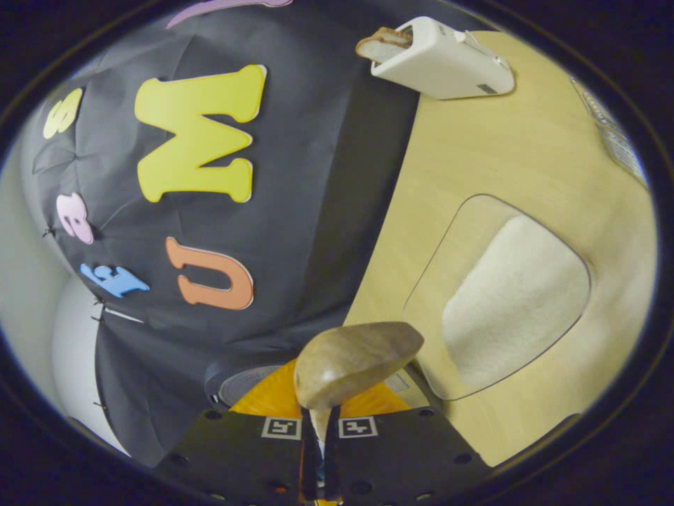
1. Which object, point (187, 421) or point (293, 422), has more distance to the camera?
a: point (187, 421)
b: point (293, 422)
a
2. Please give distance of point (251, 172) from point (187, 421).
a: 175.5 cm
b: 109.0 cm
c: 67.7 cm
b
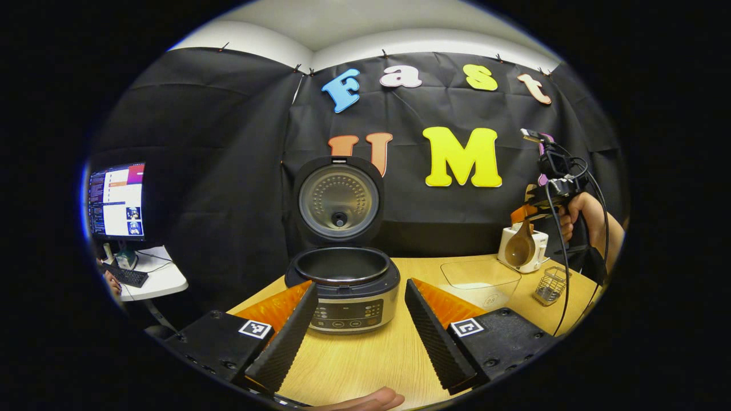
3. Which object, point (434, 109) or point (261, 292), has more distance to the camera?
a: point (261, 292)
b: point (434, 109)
b
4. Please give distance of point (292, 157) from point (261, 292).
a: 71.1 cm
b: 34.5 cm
a
